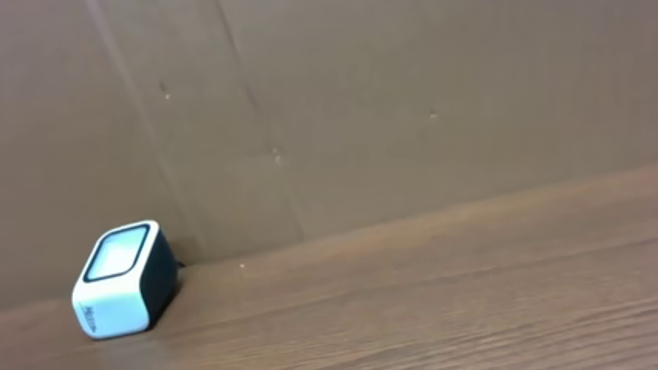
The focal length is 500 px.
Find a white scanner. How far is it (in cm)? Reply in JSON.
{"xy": [126, 277], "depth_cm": 55.2}
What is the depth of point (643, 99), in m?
0.540
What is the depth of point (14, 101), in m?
0.620
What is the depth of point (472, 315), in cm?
41.8
